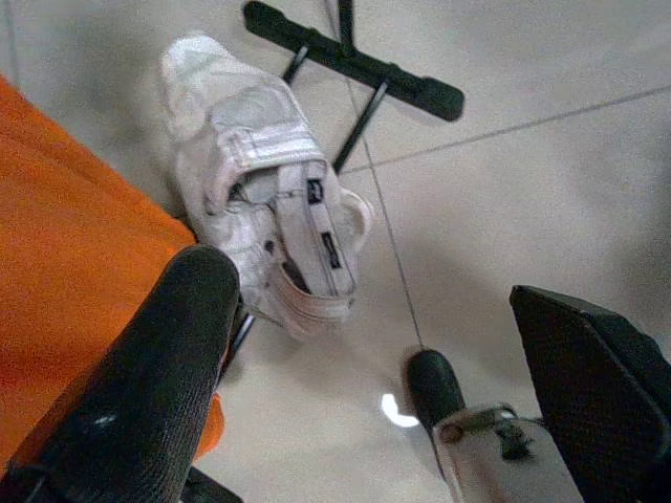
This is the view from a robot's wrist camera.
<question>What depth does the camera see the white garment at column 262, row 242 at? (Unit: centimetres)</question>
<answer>59.2 cm</answer>
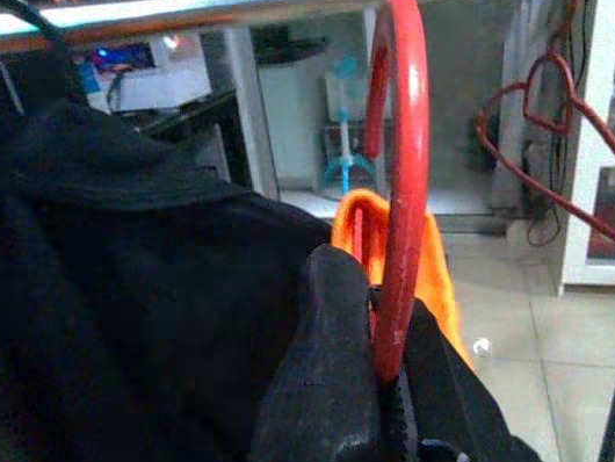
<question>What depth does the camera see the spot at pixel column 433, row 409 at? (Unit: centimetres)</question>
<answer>6.1 cm</answer>
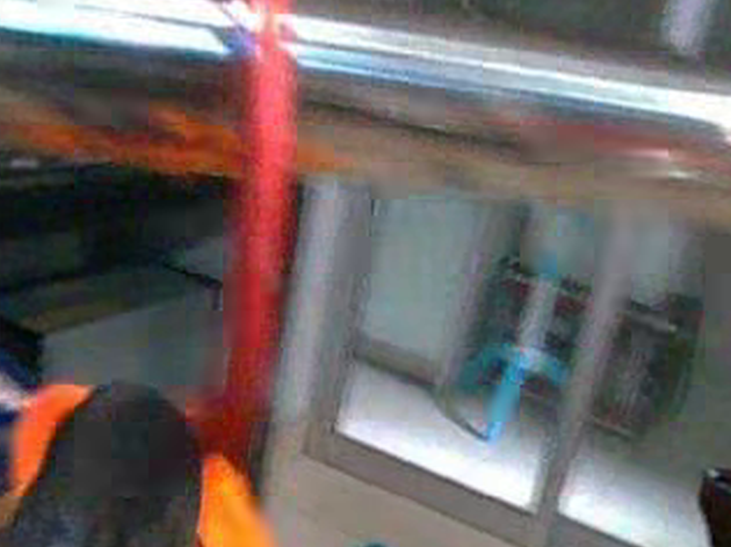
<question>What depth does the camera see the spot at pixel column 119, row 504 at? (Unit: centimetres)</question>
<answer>7.2 cm</answer>
